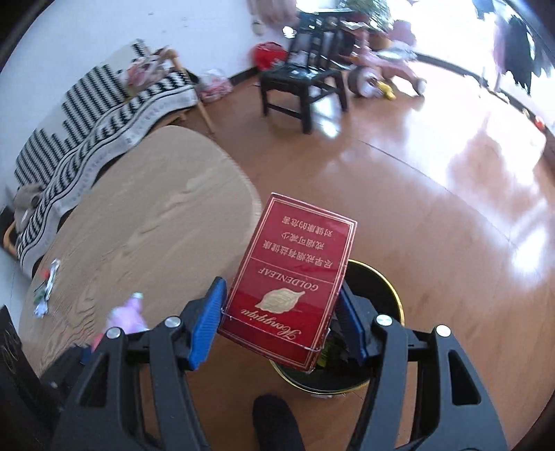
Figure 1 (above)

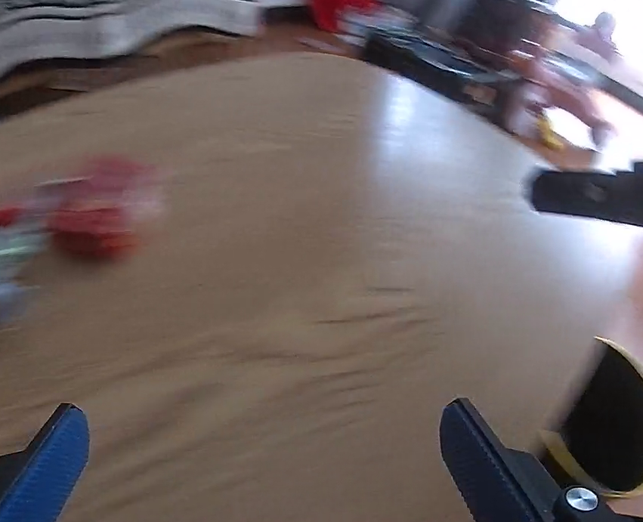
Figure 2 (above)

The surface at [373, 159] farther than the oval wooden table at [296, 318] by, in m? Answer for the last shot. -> 0.150
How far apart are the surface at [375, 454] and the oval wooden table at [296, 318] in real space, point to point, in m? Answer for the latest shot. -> 0.096
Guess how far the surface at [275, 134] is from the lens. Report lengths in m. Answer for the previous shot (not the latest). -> 1.087
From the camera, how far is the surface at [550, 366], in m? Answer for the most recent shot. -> 0.288
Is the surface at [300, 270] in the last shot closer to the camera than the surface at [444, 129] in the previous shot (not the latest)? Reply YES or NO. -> YES.
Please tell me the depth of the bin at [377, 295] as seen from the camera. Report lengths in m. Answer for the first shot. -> 0.358
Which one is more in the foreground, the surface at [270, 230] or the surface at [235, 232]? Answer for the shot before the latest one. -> surface at [270, 230]
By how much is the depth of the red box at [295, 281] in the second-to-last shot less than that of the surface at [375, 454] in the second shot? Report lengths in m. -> 0.121
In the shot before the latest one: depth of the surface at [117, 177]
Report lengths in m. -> 0.400
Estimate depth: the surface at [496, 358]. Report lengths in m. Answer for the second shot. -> 0.285
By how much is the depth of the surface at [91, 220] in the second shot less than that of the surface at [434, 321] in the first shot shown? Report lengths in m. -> 0.194
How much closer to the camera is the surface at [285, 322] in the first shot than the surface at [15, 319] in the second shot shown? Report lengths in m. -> 0.144
